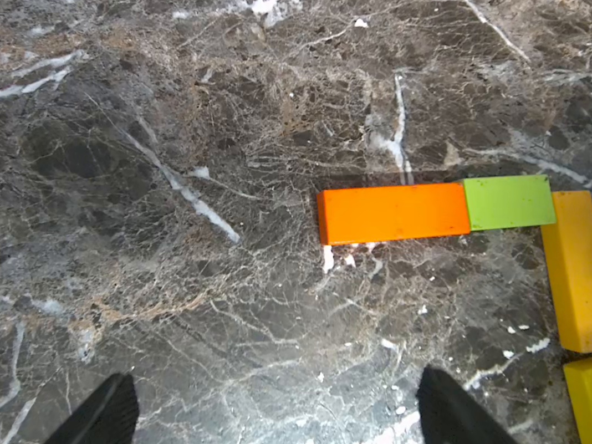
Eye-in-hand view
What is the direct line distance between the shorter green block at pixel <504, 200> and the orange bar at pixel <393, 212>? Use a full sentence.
As the crow flies, the shorter green block at pixel <504, 200> to the orange bar at pixel <393, 212> is 0.074 meters.

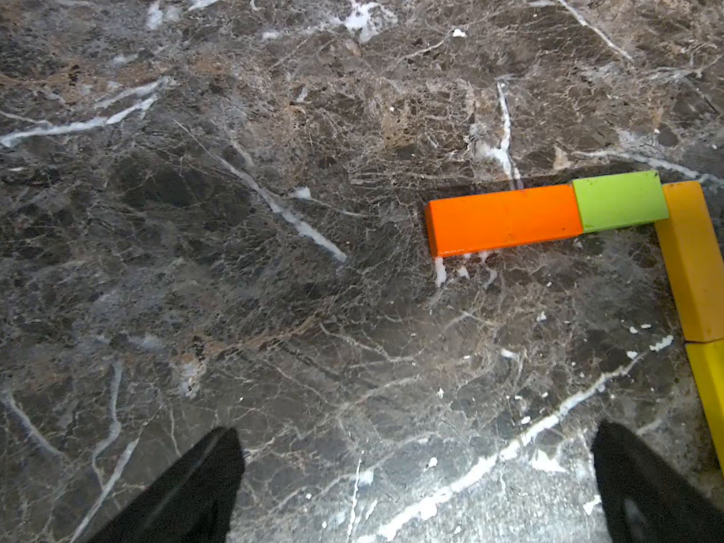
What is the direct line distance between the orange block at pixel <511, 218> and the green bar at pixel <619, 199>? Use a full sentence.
As the crow flies, the orange block at pixel <511, 218> to the green bar at pixel <619, 199> is 0.071 meters.

